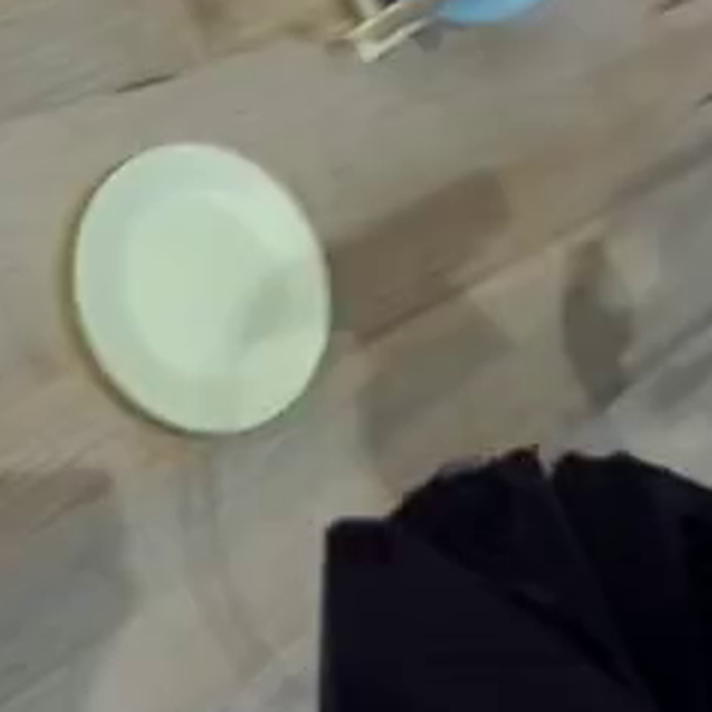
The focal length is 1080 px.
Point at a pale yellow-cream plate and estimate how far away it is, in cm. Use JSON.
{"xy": [204, 299], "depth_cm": 43.0}
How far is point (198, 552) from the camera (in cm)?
41.7
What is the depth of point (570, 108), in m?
0.587
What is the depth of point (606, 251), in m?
0.588
